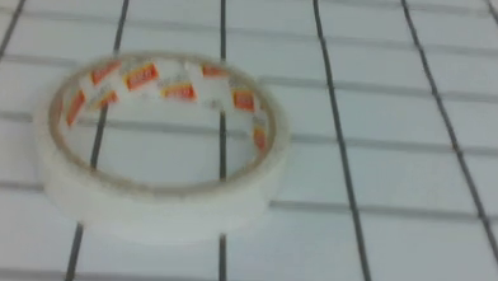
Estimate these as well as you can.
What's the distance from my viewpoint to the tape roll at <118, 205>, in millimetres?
The depth is 249 mm.

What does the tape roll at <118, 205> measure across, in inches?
Around 3.5 in, I'd say.

